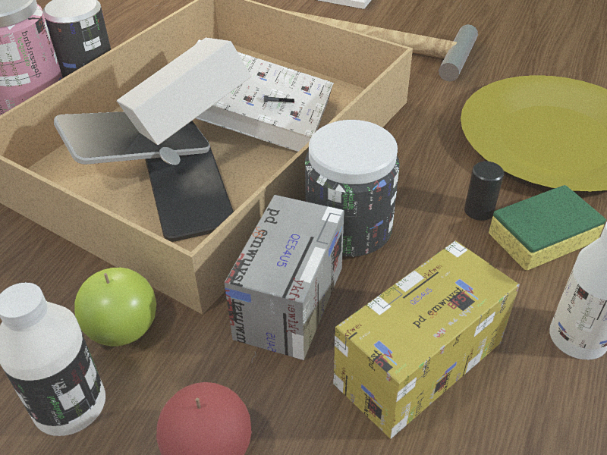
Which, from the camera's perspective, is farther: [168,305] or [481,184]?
[481,184]

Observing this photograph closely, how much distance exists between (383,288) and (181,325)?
0.186 metres

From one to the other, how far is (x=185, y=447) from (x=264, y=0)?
30.68 inches

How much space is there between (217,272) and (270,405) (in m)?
0.128

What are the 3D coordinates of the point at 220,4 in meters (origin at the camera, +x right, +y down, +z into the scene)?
(-0.113, -0.303, 0.906)

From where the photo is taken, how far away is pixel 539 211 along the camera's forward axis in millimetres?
642

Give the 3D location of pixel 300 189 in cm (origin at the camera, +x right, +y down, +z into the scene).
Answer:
(-0.3, -3.8, 66.9)

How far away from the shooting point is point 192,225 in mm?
663

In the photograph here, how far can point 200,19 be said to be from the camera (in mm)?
897

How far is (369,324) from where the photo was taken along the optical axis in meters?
0.489

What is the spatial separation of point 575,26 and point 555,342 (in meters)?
0.588

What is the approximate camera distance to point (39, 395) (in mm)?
473

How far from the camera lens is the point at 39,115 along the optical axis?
73.0cm

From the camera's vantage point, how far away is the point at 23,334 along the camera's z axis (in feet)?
1.460

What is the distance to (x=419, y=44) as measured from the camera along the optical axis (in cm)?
89.8

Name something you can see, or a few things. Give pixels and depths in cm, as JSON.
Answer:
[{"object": "jar", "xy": [355, 180], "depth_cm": 57.5}, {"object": "coin", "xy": [169, 156], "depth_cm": 70.1}]

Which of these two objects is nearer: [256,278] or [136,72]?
[256,278]

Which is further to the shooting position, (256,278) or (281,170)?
(281,170)
